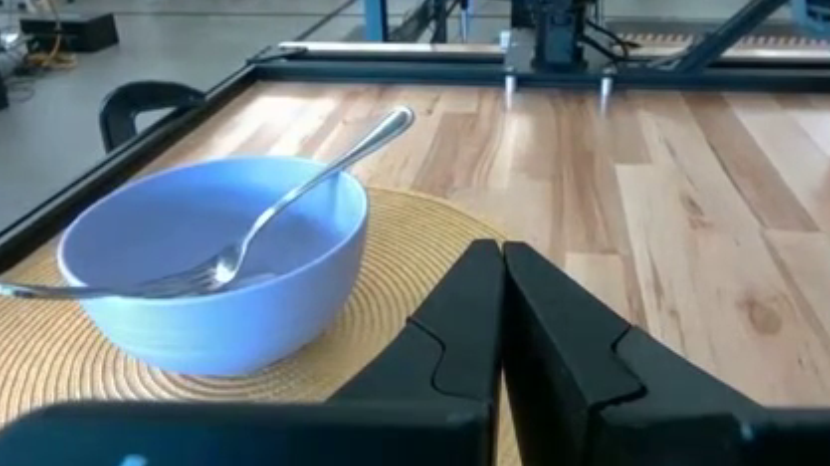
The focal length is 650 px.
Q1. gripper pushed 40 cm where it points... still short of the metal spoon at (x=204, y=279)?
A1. Nope.

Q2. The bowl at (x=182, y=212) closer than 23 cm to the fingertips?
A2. Nope.

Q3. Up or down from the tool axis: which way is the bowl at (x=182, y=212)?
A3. You'd move down.

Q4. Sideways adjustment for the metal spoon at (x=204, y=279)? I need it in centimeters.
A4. Roughly 15.3 cm left.

